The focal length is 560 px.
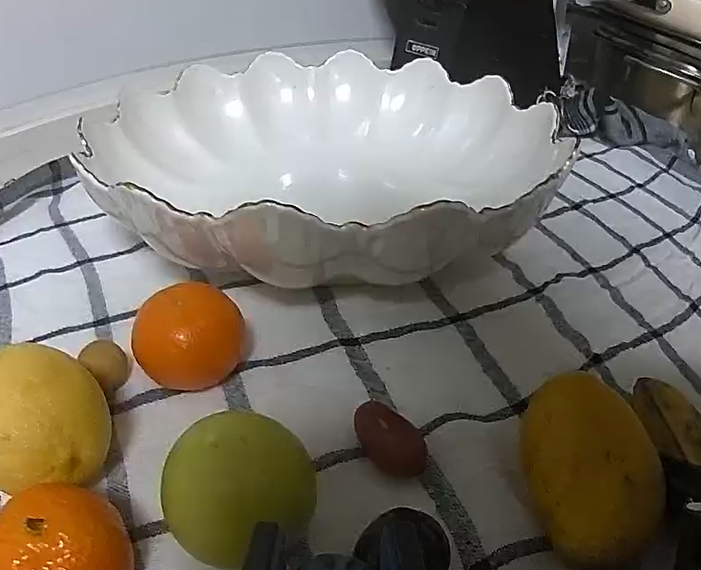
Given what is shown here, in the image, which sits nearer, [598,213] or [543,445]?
[543,445]

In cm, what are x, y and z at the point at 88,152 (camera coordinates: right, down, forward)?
(-14.5, -8.1, 28.7)

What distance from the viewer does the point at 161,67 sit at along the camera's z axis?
44.8cm

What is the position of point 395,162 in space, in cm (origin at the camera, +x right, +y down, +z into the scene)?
(3.2, -8.9, 39.4)

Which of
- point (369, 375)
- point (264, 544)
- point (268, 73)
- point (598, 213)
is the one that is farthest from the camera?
point (268, 73)

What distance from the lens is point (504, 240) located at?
257mm

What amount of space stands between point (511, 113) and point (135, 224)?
0.25 metres

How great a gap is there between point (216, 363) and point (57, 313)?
0.11 meters

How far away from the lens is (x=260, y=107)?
40.9 cm

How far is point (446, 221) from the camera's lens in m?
0.21

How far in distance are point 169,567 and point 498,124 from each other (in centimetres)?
33.4

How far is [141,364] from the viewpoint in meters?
0.21

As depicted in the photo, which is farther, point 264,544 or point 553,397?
point 553,397

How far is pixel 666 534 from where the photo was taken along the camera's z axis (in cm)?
16.6

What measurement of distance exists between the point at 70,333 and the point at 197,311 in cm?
8.7

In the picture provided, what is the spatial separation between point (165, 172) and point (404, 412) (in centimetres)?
23.4

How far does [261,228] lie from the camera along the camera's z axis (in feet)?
0.68

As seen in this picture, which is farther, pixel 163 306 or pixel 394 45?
pixel 394 45

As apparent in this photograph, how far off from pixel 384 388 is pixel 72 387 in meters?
0.12

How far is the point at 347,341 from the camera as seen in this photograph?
0.809 feet

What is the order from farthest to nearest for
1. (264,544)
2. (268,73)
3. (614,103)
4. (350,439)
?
1. (614,103)
2. (268,73)
3. (350,439)
4. (264,544)

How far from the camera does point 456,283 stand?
288 millimetres

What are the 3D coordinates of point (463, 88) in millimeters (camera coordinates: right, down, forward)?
(83, -149, 394)
